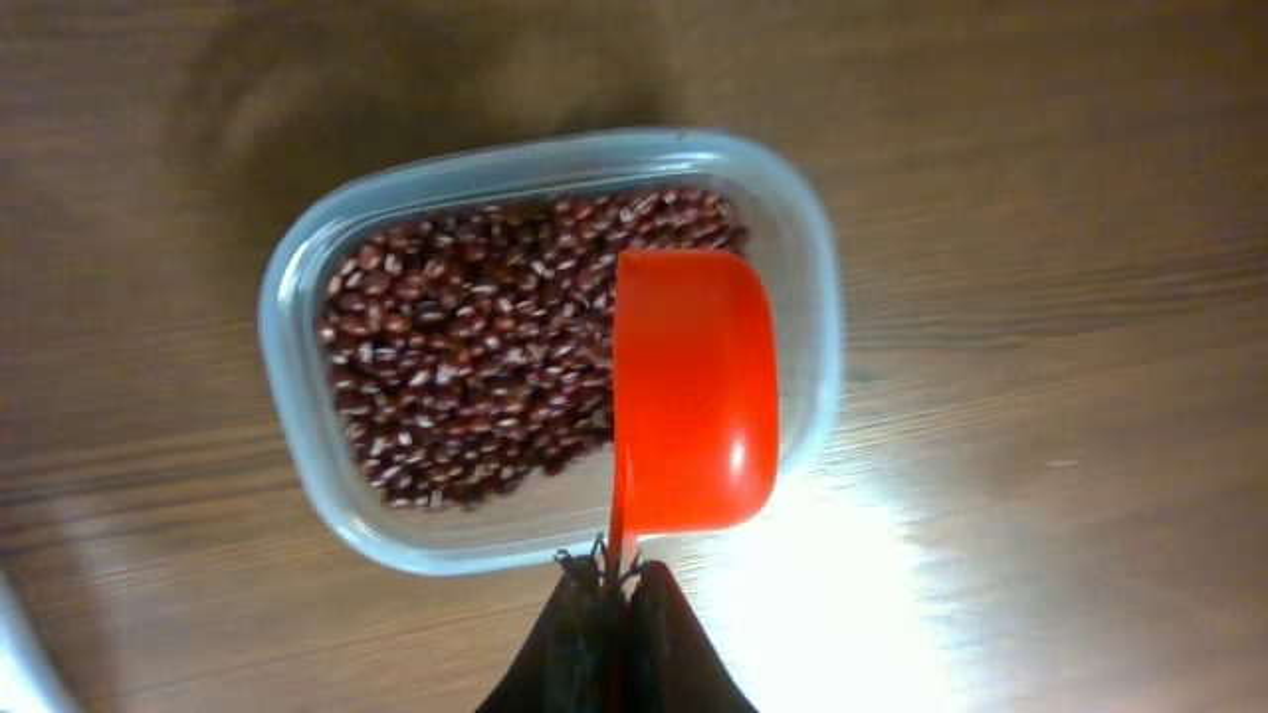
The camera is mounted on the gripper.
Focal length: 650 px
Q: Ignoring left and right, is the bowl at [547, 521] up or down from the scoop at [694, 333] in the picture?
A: down
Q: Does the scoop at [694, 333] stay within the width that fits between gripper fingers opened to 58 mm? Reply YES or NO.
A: YES
